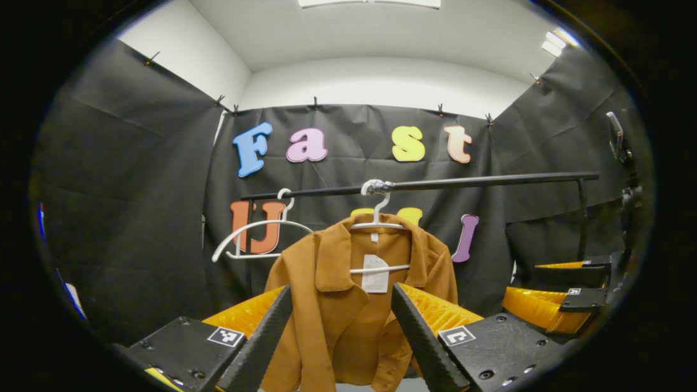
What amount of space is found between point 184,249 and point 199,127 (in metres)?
0.722

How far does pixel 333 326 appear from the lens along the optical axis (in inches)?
11.58

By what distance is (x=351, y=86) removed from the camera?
61.54 inches

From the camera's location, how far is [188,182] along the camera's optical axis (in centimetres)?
77.2

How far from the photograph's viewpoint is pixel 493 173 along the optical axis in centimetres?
85.3

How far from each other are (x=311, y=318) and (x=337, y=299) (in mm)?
60

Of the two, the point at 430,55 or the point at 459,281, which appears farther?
the point at 430,55

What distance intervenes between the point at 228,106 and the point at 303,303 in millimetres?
1368

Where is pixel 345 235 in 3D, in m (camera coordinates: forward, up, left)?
(0.319, -0.071, 0.006)

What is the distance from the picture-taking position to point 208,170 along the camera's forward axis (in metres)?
0.911

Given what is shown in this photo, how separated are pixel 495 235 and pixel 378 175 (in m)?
0.676

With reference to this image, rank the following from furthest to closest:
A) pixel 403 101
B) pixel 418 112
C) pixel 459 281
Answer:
pixel 403 101 > pixel 418 112 > pixel 459 281

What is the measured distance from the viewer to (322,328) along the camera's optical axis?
0.264 m

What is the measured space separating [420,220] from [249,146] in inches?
37.59

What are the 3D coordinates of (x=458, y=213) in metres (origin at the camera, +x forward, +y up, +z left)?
(0.859, -0.092, -0.513)

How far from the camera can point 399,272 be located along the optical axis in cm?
34.9

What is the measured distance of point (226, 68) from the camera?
4.468 ft

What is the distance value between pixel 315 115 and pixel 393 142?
45.8cm

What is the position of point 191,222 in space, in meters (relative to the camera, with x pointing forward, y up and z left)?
(0.770, -0.141, 0.765)

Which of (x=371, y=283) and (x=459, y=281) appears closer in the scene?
(x=371, y=283)

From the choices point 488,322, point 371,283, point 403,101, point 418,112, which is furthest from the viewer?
point 403,101

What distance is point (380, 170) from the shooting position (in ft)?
3.092

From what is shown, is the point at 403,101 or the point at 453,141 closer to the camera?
the point at 453,141
